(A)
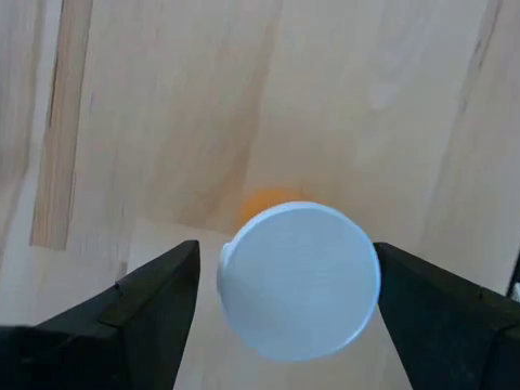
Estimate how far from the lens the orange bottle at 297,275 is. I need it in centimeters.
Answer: 10.1 centimeters
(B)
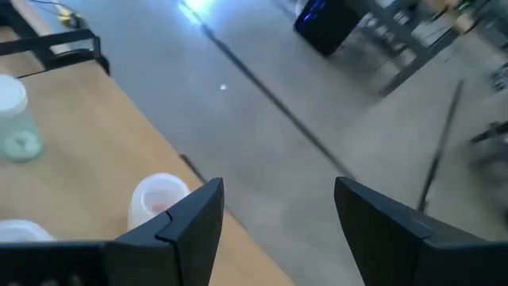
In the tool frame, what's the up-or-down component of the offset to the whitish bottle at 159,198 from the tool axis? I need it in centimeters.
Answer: down 2.4 centimeters
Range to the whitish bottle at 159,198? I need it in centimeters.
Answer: 14.4 centimeters
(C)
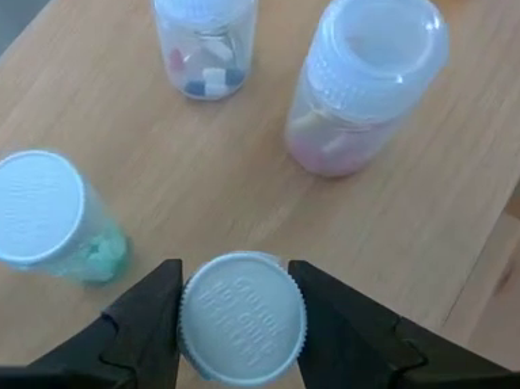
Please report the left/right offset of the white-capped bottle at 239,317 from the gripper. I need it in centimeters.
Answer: left 0.3 centimeters
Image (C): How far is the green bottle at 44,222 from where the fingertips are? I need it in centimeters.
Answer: 4.9 centimeters
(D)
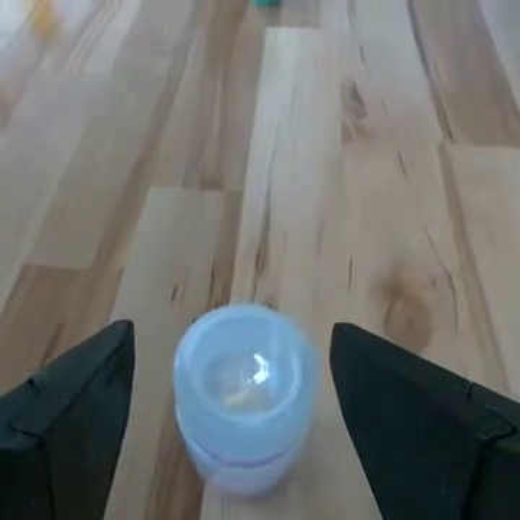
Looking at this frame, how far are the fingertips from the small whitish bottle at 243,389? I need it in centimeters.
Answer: 1.1 centimeters
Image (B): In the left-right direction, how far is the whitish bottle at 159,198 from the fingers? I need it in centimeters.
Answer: left 6.6 centimeters
